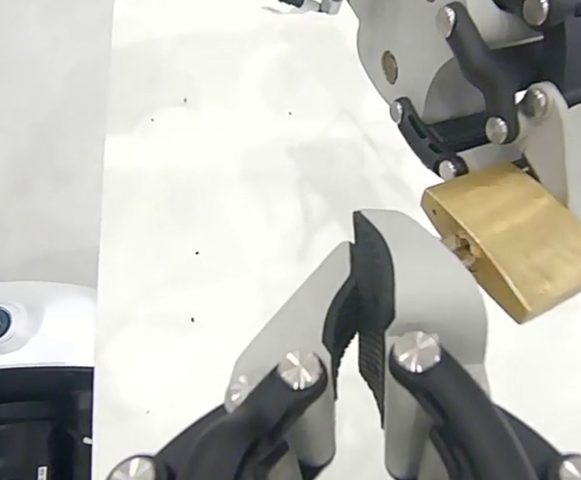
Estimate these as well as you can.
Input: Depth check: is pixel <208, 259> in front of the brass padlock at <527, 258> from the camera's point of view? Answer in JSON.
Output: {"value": false}
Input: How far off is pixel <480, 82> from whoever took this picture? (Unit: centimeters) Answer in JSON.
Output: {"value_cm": 12.6}
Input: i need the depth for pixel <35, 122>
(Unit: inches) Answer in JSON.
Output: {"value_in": 61.5}
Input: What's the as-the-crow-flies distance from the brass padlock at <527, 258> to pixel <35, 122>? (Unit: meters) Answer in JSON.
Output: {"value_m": 1.733}
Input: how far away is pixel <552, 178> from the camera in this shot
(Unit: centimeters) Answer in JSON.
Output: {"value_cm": 12.4}
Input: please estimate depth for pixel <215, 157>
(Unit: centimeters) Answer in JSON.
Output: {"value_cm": 38.4}
